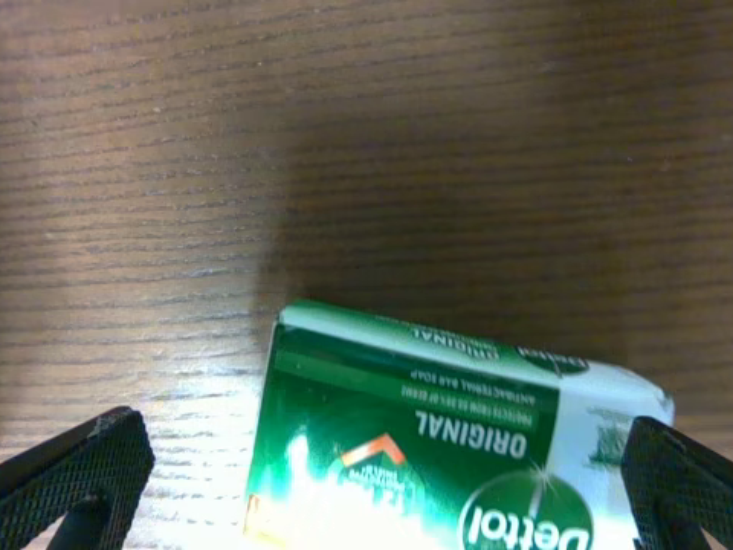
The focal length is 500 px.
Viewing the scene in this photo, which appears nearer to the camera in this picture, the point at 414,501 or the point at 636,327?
the point at 414,501

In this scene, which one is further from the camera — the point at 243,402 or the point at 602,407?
the point at 243,402

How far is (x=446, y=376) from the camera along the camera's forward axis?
0.335 feet

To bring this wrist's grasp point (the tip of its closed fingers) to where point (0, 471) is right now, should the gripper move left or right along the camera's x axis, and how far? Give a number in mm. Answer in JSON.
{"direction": "left", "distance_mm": 52}

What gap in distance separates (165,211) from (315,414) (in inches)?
2.75

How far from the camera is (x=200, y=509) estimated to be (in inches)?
5.53

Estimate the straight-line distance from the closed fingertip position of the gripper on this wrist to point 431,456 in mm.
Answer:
12

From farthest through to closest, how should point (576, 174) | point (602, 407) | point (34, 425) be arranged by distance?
point (34, 425)
point (576, 174)
point (602, 407)

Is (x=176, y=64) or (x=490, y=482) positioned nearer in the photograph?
(x=490, y=482)

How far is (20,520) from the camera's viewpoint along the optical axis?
66 millimetres

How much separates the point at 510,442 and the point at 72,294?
0.395 ft

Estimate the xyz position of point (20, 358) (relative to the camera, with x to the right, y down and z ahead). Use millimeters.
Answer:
(-98, 24, 141)

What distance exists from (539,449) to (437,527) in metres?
0.03

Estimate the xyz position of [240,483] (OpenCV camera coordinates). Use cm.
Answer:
(-3.5, 5.8, 13.9)

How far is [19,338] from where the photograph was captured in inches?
5.55

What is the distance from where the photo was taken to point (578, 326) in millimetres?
125

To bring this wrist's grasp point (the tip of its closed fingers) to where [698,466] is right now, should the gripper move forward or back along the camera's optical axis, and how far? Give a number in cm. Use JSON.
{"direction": "back", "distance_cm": 2.3}

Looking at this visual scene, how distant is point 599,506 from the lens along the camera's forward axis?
0.10m

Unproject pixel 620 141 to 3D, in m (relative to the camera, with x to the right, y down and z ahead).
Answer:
(0.063, -0.033, 0.120)

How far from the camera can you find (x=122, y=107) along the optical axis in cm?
13.2

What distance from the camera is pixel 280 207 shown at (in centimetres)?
13.0

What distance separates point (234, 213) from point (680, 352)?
12.0 centimetres

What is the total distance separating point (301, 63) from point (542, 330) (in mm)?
92

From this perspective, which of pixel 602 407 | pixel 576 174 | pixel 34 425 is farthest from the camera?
pixel 34 425

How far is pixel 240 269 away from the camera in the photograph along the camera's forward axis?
133mm

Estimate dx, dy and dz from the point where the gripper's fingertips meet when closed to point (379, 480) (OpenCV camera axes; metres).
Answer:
(0.000, 0.007, 0.006)
